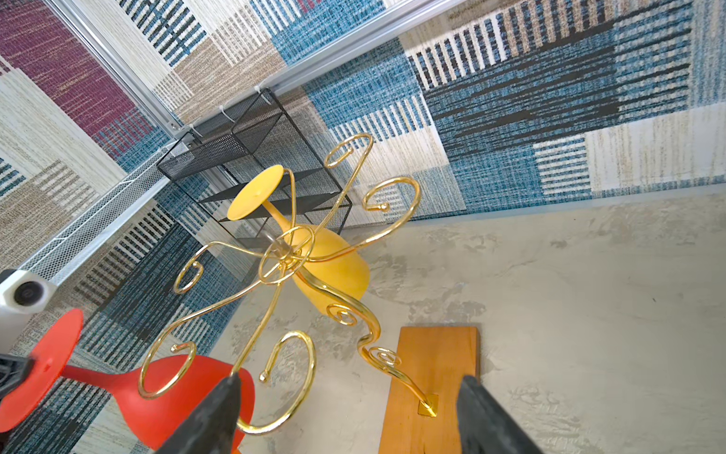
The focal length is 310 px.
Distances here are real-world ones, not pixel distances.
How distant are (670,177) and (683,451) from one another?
362 millimetres

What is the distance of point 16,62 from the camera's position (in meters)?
0.581

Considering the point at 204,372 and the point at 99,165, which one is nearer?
the point at 204,372

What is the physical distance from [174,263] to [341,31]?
669mm

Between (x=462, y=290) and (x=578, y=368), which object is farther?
(x=462, y=290)

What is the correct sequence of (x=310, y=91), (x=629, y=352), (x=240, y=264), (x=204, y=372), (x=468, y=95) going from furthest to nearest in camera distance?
1. (x=240, y=264)
2. (x=310, y=91)
3. (x=468, y=95)
4. (x=629, y=352)
5. (x=204, y=372)

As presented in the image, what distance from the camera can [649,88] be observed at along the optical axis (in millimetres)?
432

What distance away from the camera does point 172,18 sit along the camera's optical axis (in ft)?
1.899

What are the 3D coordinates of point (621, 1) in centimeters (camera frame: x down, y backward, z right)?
(-25.0, -38.0, 30.3)

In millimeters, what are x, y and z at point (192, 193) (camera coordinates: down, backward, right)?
(-87, -852, -475)

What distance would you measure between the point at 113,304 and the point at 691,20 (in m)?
1.062

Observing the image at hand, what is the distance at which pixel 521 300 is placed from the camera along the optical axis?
0.485 meters

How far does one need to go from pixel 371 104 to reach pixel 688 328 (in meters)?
0.520

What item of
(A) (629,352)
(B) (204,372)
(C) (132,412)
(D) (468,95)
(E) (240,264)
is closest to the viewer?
(C) (132,412)

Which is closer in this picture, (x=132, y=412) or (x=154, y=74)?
(x=132, y=412)

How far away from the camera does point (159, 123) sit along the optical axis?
2.594 feet

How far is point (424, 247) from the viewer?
2.141 feet

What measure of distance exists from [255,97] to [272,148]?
0.182m

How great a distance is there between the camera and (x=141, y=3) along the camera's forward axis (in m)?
0.575

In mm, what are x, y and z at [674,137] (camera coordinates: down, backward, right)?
(-118, -462, 436)

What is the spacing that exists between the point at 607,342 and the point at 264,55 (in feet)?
2.202

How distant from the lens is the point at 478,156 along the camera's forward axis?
58.8cm

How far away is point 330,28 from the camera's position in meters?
0.506
